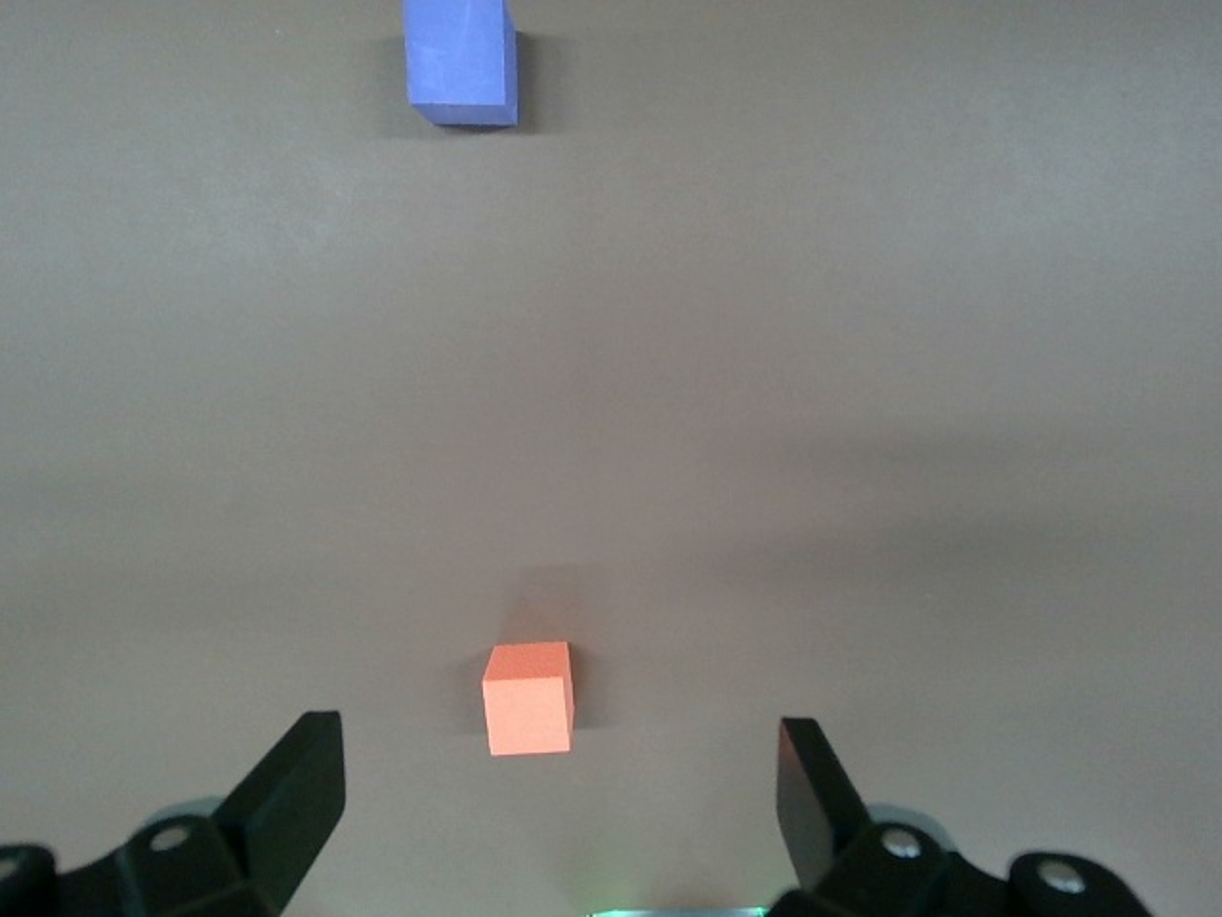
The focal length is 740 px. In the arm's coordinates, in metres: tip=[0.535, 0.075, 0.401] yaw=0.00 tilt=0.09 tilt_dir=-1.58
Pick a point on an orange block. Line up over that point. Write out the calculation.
Orange block: pixel (527, 677)
Going straight down, the gripper lands at: (596, 429)
Error right in the image ≈ -0.053 m
Error up in the image ≈ -0.178 m
Image right, in the arm's axes = (cos(yaw), sin(yaw)) = (cos(0.00), sin(0.00)) = (1.000, 0.000)
Image up, in the arm's axes = (-sin(yaw), cos(yaw)) = (0.000, 1.000)
Move = error right × image right + error up × image up = -0.053 × (1.000, 0.000) + (-0.178) × (0.000, 1.000) = (-0.053, -0.178) m
Goal = tip + move = (0.535, 0.075) + (-0.053, -0.178) = (0.482, -0.103) m
Distance to move = √((-0.053)² + (-0.178)²) = 0.186 m
Lined up already (within 0.02 m)? 0.186 ≥ 0.02, so no
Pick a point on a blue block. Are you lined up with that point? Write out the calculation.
Blue block: pixel (461, 39)
Going straight down, the gripper lands at: (596, 429)
Error right in the image ≈ -0.074 m
Error up in the image ≈ 0.248 m
Image right, in the arm's axes = (cos(yaw), sin(yaw)) = (cos(0.00), sin(0.00)) = (1.000, 0.000)
Image up, in the arm's axes = (-sin(yaw), cos(yaw)) = (0.000, 1.000)
Move = error right × image right + error up × image up = -0.074 × (1.000, 0.000) + 0.248 × (0.000, 1.000) = (-0.074, 0.248) m
Goal = tip + move = (0.535, 0.075) + (-0.074, 0.248) = (0.461, 0.323) m
Distance to move = √((-0.074)² + 0.248²) = 0.259 m
Lined up (within 0.02 m)? 0.259 ≥ 0.02, so no
